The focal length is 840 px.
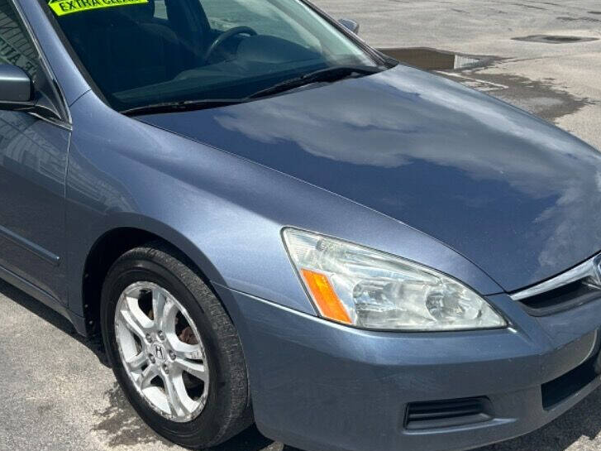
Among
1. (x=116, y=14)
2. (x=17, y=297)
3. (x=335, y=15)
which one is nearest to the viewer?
(x=116, y=14)

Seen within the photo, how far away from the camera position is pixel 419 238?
2.44m

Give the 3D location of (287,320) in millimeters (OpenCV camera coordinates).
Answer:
(-39, 268, 2386)

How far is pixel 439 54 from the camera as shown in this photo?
11571 millimetres

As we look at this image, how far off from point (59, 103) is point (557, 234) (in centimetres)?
177

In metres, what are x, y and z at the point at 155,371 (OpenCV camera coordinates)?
(-0.50, 0.50, 2.86)

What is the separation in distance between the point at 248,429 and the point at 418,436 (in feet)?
2.55

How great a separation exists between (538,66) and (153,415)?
872 cm

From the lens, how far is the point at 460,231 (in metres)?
2.51

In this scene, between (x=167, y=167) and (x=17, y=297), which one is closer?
(x=167, y=167)

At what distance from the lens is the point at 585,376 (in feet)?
8.83

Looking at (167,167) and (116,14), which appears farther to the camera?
(116,14)

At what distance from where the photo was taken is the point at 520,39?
13.0 m

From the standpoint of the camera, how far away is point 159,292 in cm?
272

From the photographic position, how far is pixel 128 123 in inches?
113

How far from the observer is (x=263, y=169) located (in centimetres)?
265

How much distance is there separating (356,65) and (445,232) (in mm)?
1576

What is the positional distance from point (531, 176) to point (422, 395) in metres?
0.94

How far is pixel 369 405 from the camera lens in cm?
237

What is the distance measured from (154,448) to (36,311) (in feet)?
4.14

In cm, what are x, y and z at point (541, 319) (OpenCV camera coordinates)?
(68, 27, 248)

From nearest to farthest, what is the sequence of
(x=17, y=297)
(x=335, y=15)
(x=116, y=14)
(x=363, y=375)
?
(x=363, y=375)
(x=116, y=14)
(x=17, y=297)
(x=335, y=15)
